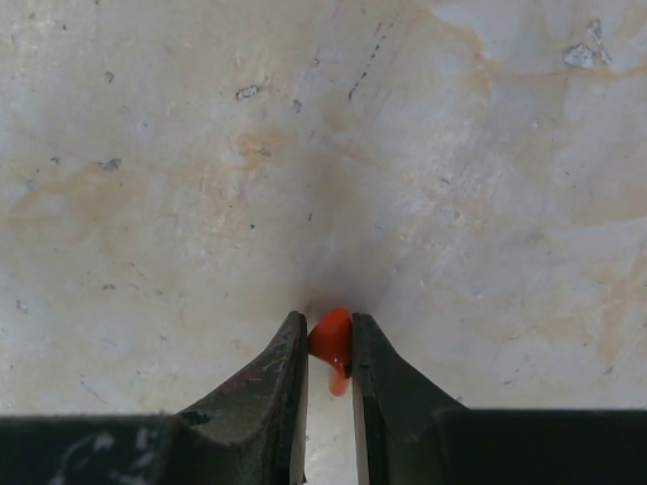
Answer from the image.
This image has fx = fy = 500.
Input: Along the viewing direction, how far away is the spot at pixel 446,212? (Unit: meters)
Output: ~0.140 metres
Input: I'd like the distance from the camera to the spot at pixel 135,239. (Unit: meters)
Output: ~0.145 metres
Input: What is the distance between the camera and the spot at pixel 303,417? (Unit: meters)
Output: ~0.127 metres
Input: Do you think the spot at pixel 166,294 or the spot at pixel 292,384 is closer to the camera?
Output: the spot at pixel 292,384
